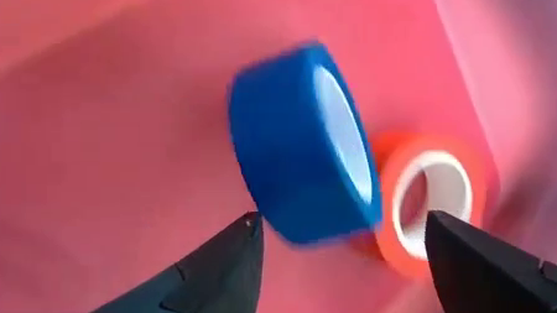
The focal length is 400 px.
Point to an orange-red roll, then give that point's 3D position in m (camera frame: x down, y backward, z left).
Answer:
(423,198), at (0.020, -0.186, -0.069)

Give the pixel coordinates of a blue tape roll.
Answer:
[300, 142]

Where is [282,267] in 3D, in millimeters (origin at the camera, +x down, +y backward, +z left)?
(45, -163, -2)

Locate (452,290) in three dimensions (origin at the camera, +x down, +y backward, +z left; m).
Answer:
(0.033, -0.095, -0.043)

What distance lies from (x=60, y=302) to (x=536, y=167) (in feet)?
0.71

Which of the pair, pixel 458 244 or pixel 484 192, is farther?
pixel 484 192

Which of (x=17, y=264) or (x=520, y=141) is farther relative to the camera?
(x=520, y=141)

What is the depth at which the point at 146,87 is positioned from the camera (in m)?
0.14

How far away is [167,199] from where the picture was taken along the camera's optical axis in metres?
0.14

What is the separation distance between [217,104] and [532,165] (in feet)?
0.53

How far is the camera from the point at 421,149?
6.31 inches

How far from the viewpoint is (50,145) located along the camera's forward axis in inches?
5.17

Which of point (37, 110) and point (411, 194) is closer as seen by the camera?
point (37, 110)

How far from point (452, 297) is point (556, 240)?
0.13 meters

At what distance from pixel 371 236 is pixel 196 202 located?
0.07 m

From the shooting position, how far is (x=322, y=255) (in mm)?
170

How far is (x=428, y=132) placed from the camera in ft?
0.61

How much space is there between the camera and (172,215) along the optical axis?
146 millimetres

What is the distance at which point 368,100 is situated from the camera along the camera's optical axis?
173mm
